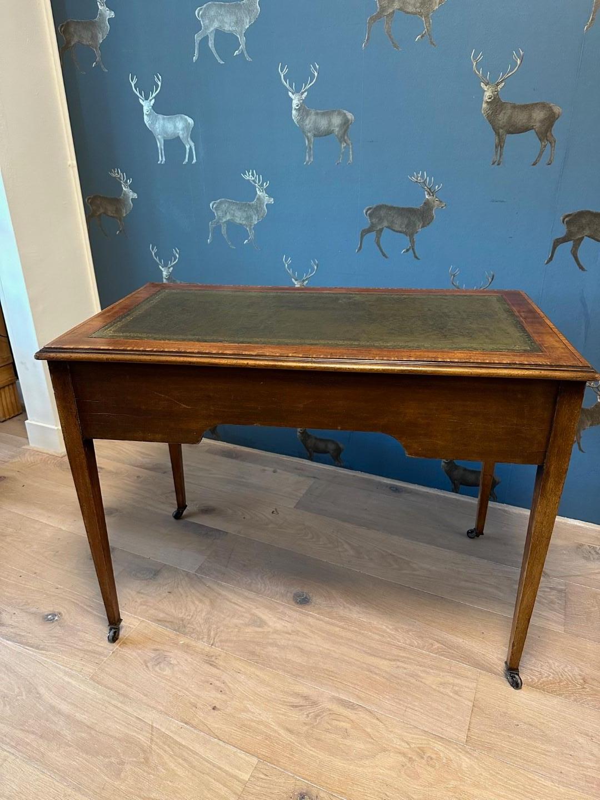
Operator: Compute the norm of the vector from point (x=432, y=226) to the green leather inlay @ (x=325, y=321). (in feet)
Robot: 2.0 ft.
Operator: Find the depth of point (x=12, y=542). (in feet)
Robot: 6.5 ft.
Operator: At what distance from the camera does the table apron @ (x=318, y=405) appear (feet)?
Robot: 4.4 ft.
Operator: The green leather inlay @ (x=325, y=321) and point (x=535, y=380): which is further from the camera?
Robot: The green leather inlay @ (x=325, y=321).
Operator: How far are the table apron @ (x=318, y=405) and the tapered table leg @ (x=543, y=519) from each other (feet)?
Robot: 1.6 ft.
